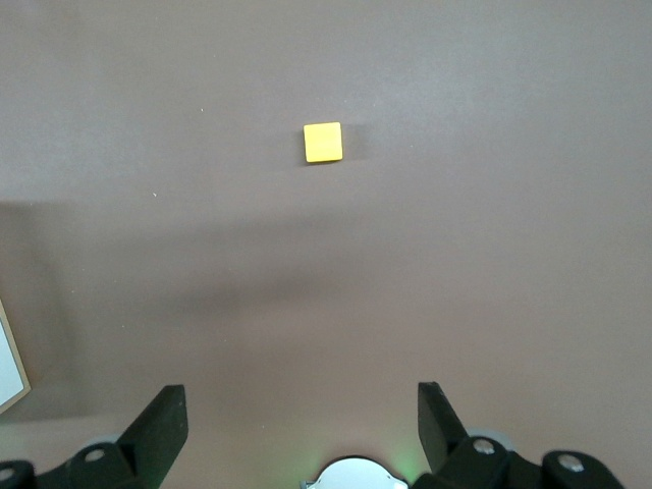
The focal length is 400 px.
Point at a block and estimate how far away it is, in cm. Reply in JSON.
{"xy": [323, 143], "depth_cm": 54.8}
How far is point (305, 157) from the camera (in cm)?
58.5
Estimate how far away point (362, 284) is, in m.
0.627
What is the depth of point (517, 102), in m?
0.551
